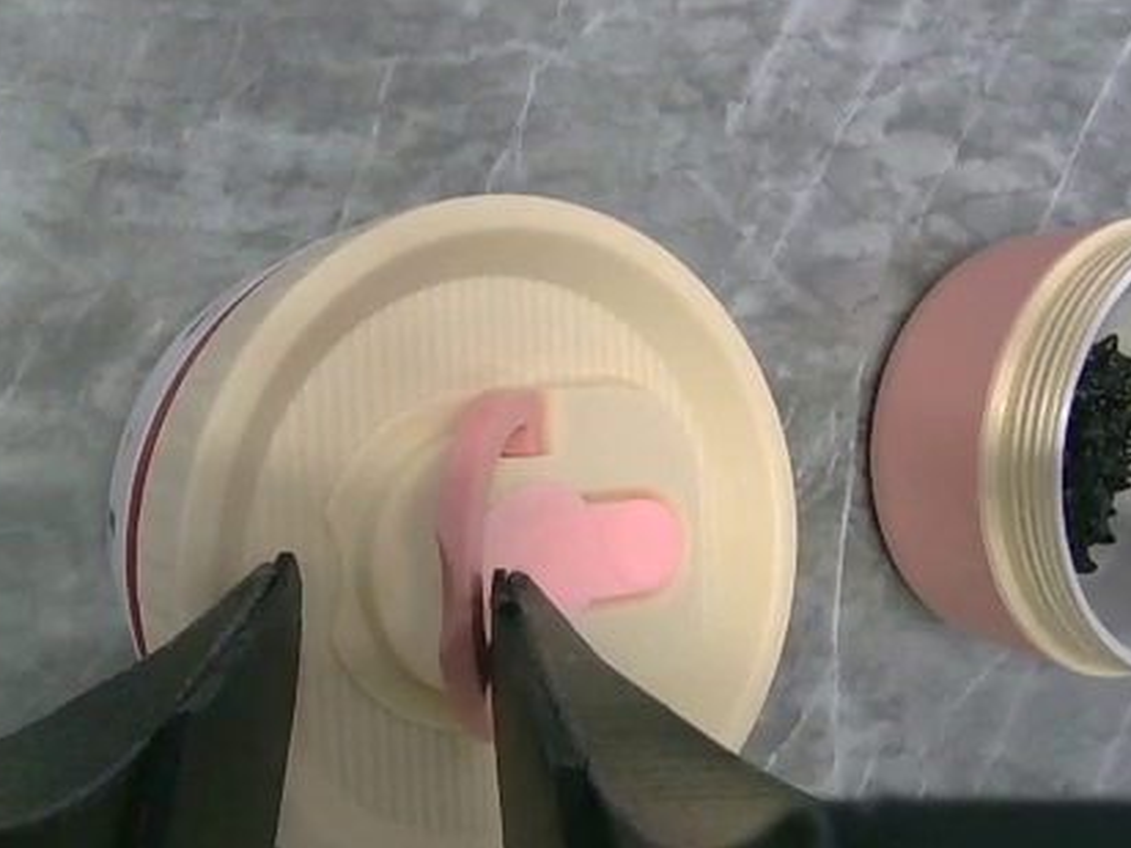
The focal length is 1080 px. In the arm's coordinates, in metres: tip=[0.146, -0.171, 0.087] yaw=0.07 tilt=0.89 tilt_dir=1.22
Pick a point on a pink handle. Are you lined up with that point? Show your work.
Pink handle: pixel (503, 421)
Going straight down, the gripper lands at: (363, 576)
Offset right in the picture ~ 0.023 m
Offset up in the picture ~ 0.022 m
Picture right, in the arm's axes = (cos(yaw), sin(yaw)) = (cos(0.07), sin(0.07)) = (0.998, 0.070)
Picture up, in the arm's axes = (-sin(yaw), cos(yaw)) = (-0.070, 0.998)
Move = offset right * picture right + offset up * picture up = 0.023 * (0.998, 0.070) + 0.022 * (-0.070, 0.998) = (0.021, 0.024) m
New position = tip + move = (0.146, -0.171) + (0.021, 0.024) = (0.167, -0.147) m
Length of the move = sqrt(0.021**2 + 0.024**2) = 0.032 m
Lined up (within 0.02 m)? 0.032 >= 0.02, so no
